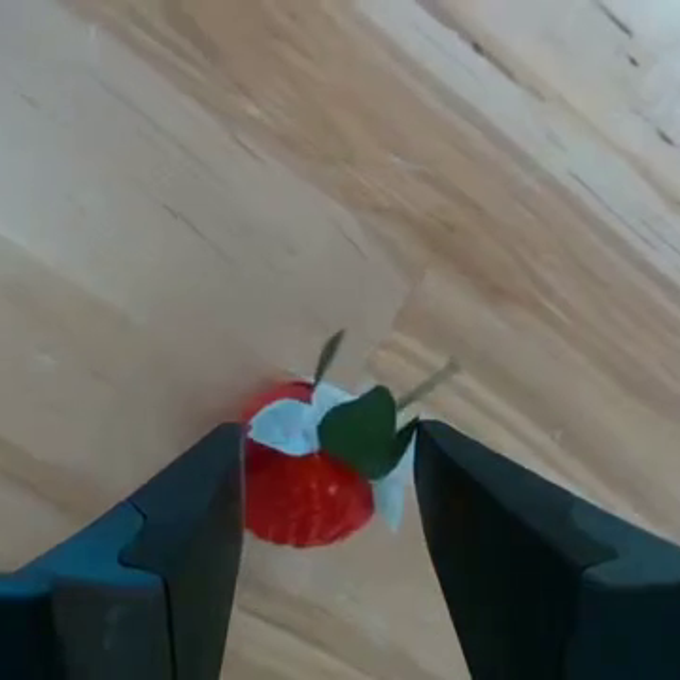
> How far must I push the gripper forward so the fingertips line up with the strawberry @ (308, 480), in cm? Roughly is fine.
I'd say 1 cm.
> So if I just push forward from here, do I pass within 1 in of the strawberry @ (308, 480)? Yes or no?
Yes
